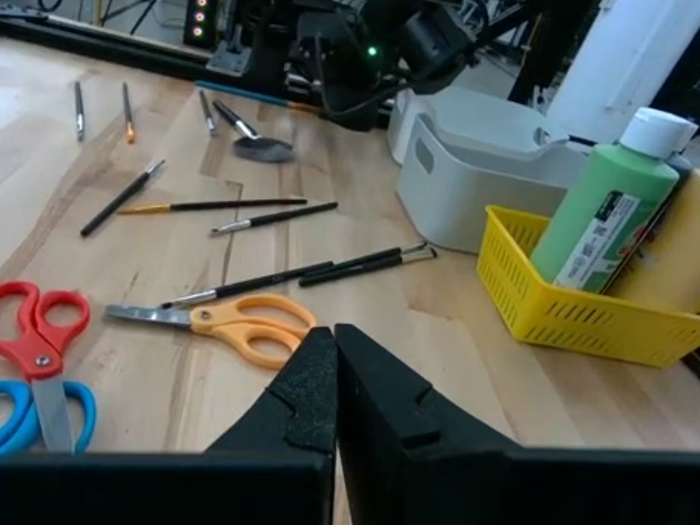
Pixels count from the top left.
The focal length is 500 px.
1. What's the grasp width for the green bottle?
4.8 centimetres
2. How much distance separates the camera from the green bottle?
That's 30.0 centimetres.
3. How far away does the yellow tray sit from the point where this was shot?
Around 33.0 centimetres.
